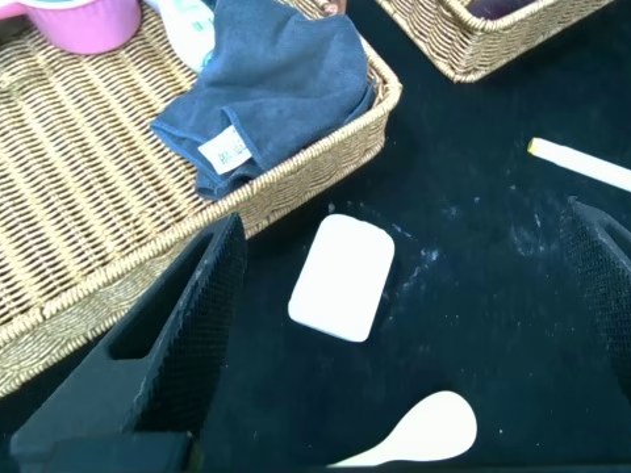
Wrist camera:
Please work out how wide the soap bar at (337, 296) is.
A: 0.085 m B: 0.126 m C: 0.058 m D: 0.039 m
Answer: C: 0.058 m
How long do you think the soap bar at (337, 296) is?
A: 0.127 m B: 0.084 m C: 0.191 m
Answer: B: 0.084 m
